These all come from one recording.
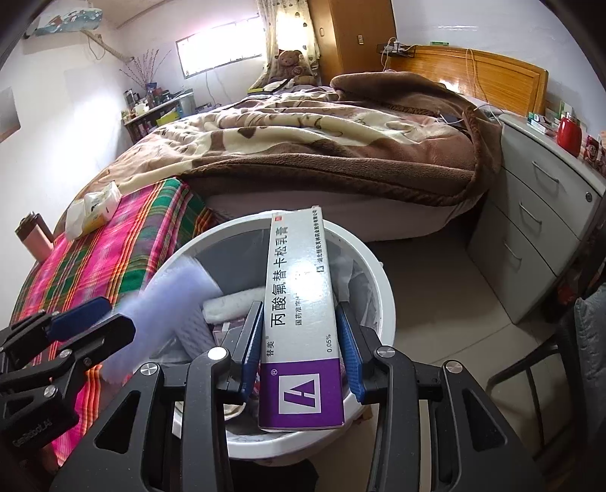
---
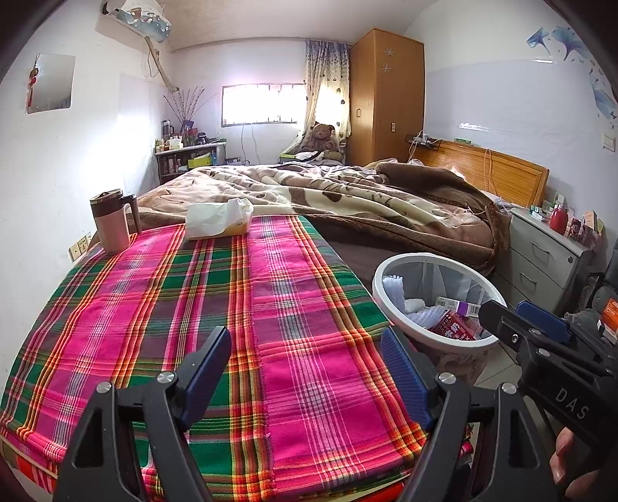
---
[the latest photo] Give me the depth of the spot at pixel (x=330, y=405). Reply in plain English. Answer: 0.182 metres, roughly.
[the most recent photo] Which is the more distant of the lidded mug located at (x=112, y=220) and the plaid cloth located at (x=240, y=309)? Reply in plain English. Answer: The lidded mug is the farther one.
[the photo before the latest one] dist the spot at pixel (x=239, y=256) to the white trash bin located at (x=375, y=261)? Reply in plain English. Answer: About 0.161 metres apart.
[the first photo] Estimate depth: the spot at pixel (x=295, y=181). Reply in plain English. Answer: Its depth is about 0.475 metres.
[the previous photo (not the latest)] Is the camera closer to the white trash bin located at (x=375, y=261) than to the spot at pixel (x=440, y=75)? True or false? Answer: True
